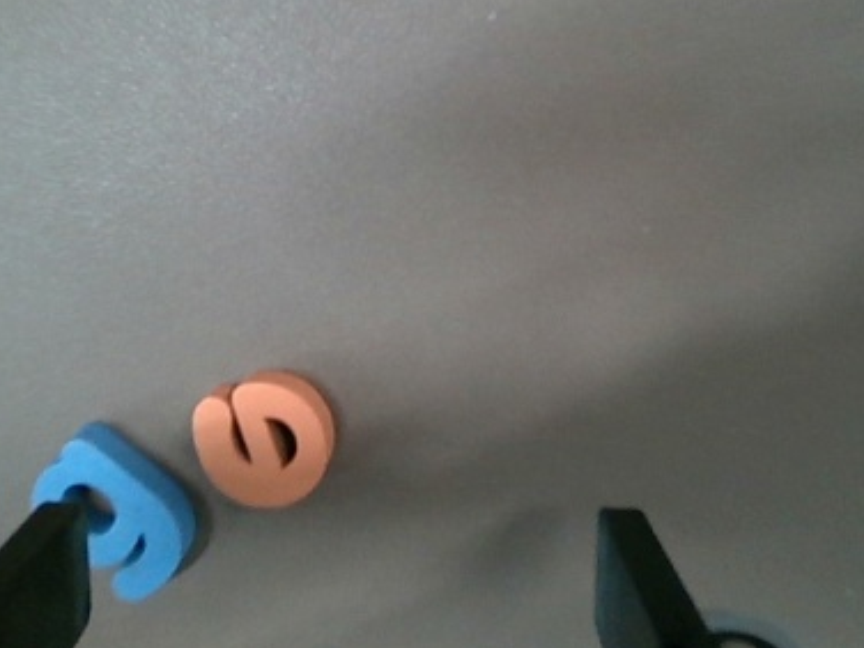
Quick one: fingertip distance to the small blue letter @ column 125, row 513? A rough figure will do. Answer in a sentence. The gap between the jaw tips and the small blue letter @ column 125, row 513 is about 5 cm.
